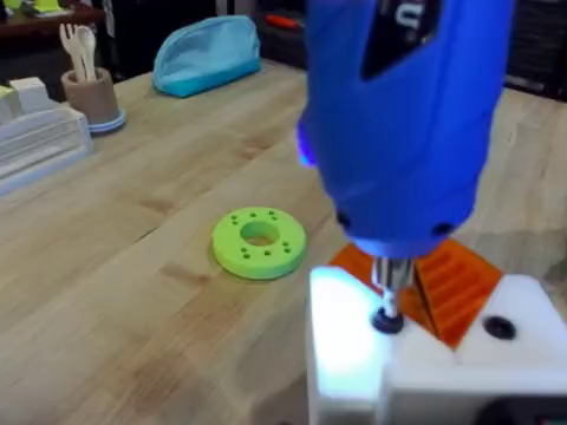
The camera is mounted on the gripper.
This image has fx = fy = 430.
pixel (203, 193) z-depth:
488 mm
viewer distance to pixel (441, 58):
85 mm
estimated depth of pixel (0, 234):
411 mm
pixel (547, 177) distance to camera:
577 mm
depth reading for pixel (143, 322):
341 mm
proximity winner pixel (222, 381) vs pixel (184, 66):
Pixel (222, 381)
